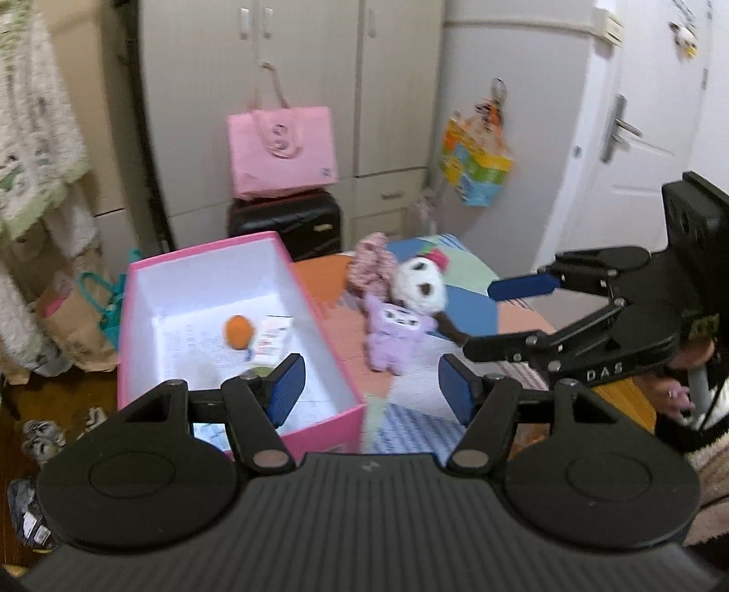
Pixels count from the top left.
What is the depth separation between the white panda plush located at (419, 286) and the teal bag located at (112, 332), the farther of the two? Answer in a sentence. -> Relative to the camera, the teal bag located at (112, 332) is deeper than the white panda plush located at (419, 286) by 34.6 cm.
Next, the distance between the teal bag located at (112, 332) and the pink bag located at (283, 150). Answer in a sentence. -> The distance of the teal bag located at (112, 332) from the pink bag located at (283, 150) is about 75.6 cm.
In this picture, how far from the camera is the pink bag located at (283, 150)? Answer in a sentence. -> From the look of it, the pink bag located at (283, 150) is 94.4 cm from the camera.
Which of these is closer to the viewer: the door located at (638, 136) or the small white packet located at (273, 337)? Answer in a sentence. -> Of the small white packet located at (273, 337) and the door located at (638, 136), the one nearer the lens is the small white packet.
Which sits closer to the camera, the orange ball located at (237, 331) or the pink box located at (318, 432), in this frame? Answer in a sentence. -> Weighing the orange ball located at (237, 331) against the pink box located at (318, 432) for camera distance, the nearer is the pink box.
